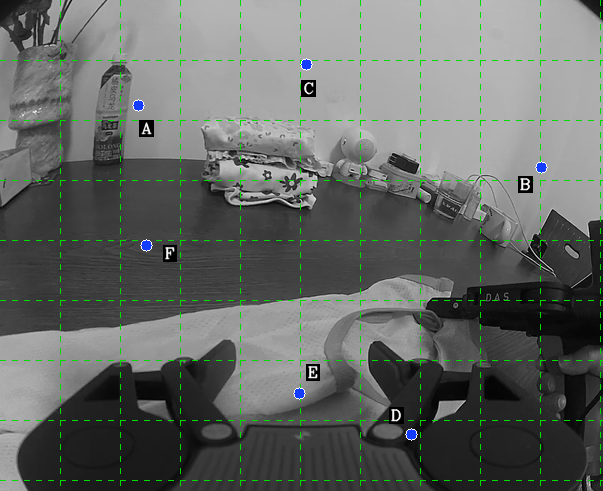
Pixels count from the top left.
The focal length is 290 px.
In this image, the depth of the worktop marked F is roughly 26.1 centimeters.
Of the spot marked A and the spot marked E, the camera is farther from the spot marked A.
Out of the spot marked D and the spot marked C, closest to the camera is the spot marked D.
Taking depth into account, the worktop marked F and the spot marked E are 20.6 centimeters apart.
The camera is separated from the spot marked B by 102.8 centimeters.
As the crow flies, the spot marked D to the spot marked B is 157.0 centimeters.
